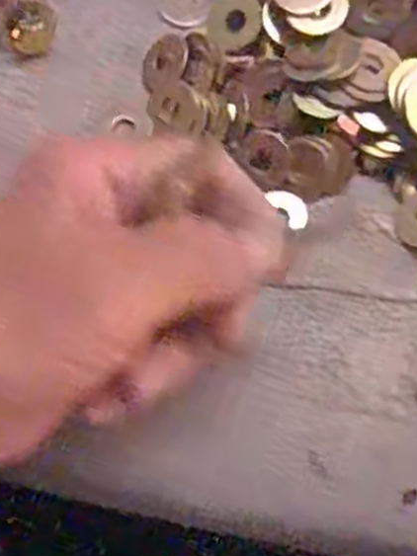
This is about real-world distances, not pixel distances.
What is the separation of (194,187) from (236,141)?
0.270 ft

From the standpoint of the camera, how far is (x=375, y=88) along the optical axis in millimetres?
266

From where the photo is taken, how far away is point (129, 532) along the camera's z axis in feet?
0.835

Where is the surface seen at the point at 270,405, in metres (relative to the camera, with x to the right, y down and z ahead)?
(0.021, 0.043, 0.256)

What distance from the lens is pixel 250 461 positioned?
0.254 m

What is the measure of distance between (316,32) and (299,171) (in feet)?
0.152

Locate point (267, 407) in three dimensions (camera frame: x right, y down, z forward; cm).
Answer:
(2.0, 4.3, 25.6)

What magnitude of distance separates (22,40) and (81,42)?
0.024m

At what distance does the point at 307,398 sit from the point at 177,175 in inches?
3.78

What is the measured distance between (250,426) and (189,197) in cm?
9.1

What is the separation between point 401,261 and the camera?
0.895ft

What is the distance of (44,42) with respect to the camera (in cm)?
28.9

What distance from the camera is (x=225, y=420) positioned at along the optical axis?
254 millimetres

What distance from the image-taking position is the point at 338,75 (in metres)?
0.265

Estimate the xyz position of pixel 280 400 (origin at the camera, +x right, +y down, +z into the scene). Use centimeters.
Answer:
(2.4, 4.1, 25.6)

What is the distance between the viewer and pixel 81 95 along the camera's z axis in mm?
291

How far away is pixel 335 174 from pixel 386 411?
85 millimetres

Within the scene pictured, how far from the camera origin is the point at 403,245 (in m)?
0.274
